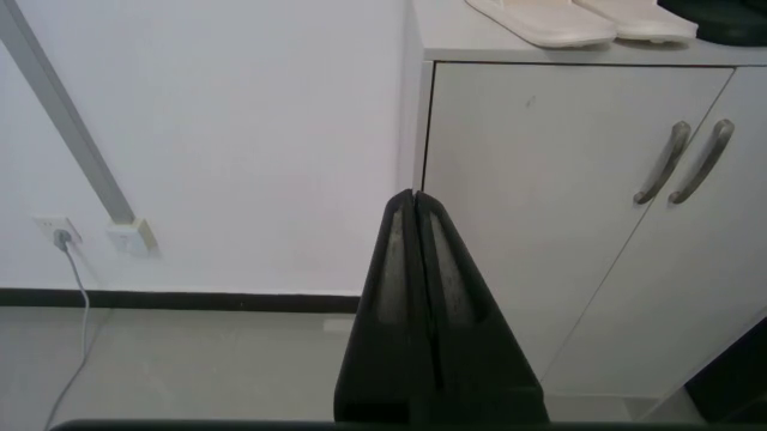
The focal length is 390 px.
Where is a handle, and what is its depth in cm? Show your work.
Location: (725, 127)
Edges: (677, 203), (730, 121)
Span in the image = sqrt((730 - 677)^2 + (203 - 121)^2) = 98 px
True span ≈ 9.2 cm
Depth = focal length * true span / span in the image = 390 * 9.2 / 98 = 36.6 cm
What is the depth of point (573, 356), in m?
0.634
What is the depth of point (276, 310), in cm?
99.0
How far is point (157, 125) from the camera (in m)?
0.667
